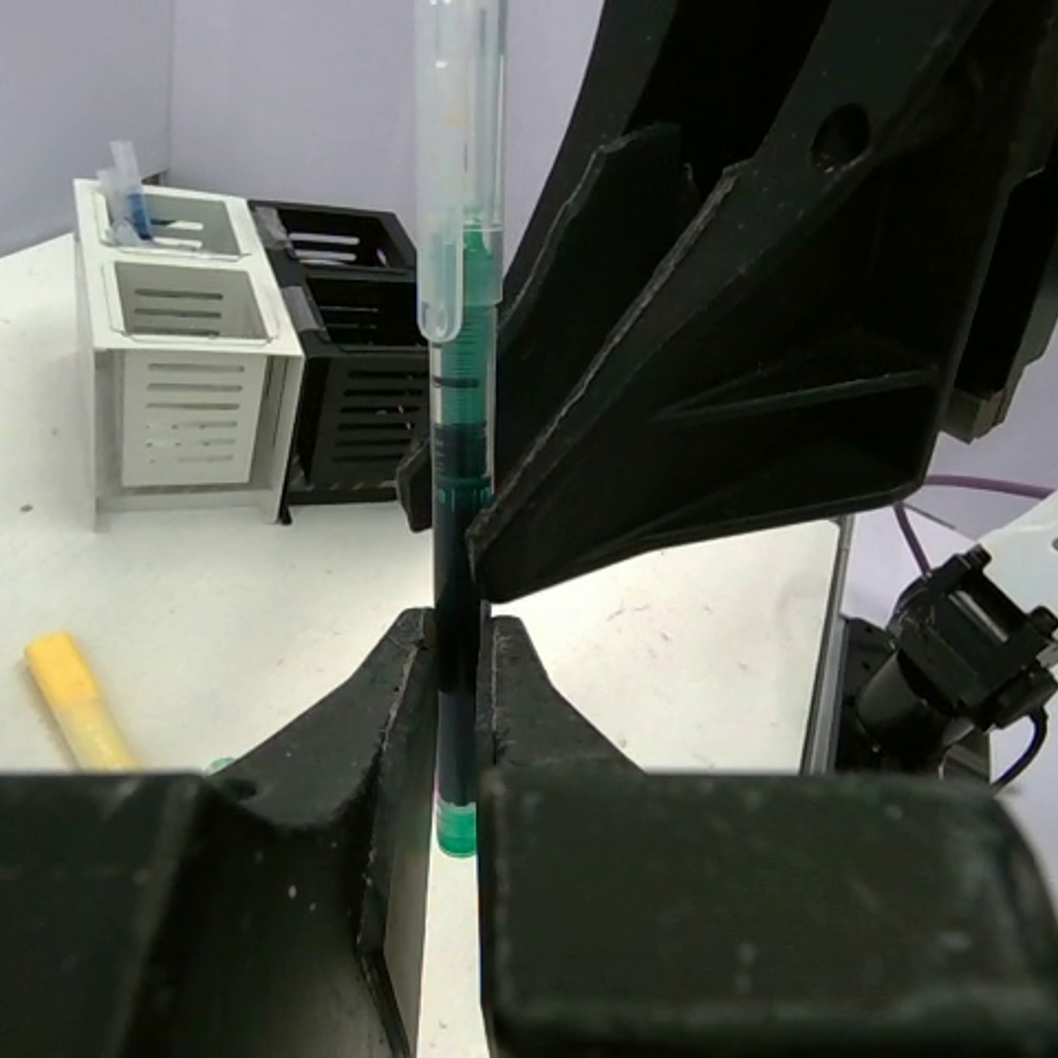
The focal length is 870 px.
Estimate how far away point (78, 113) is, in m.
0.742
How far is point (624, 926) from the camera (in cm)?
3.0
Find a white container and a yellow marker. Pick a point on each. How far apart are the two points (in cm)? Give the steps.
White container: pixel (190, 347), depth ≈ 45.0 cm
Yellow marker: pixel (67, 684), depth ≈ 41.8 cm
Gap in the image plane ≈ 17.8 cm
Depth gap = 45.0 - 41.8 = 3.2 cm
Total distance = √(gap in the image plane² + depth gap²) = √(17.8² + 3.2²) = 18.1 cm
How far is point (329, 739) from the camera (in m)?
0.089
